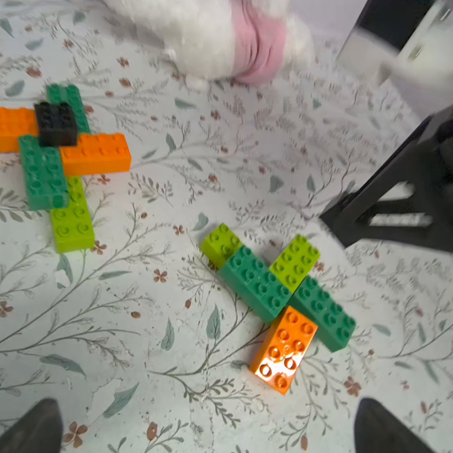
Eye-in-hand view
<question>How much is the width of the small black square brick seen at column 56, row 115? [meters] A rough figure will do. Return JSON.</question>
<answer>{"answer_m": 0.03}</answer>
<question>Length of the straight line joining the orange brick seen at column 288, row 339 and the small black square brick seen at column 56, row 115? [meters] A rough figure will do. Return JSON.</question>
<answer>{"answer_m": 0.28}</answer>
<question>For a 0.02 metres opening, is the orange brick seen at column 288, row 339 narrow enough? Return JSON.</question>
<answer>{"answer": false}</answer>
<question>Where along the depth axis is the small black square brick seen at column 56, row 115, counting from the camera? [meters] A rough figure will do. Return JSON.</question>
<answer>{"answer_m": 0.29}</answer>
